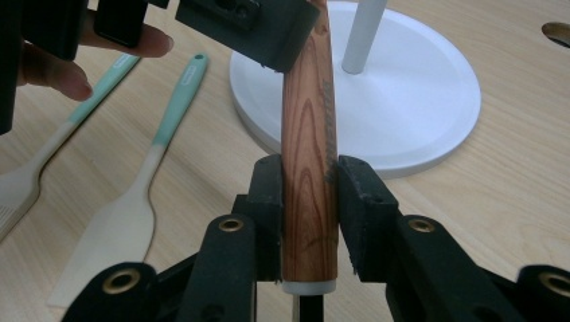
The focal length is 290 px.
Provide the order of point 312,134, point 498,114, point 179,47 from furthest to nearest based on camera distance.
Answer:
point 179,47 → point 498,114 → point 312,134

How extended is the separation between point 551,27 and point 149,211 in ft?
1.47

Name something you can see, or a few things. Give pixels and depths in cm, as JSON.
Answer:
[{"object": "wooden handle", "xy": [309, 167], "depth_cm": 8.7}]

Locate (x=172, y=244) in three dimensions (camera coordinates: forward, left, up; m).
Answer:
(0.173, 0.066, -0.050)

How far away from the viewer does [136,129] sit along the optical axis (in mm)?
219

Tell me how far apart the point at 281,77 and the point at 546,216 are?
0.690 feet

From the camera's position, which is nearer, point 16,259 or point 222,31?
point 222,31

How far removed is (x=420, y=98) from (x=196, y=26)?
0.642ft

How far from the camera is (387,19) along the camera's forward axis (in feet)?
0.96

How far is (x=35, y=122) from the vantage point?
8.64 inches

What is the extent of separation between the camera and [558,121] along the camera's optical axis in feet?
0.78

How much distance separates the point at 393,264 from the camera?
0.235 feet

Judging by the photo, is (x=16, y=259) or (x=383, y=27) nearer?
(x=16, y=259)

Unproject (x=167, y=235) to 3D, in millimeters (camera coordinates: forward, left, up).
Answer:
(176, 71, -45)

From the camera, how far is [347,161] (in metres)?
0.09

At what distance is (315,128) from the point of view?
8.7 cm

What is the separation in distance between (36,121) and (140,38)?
145 millimetres

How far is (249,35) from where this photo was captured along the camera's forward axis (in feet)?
0.26
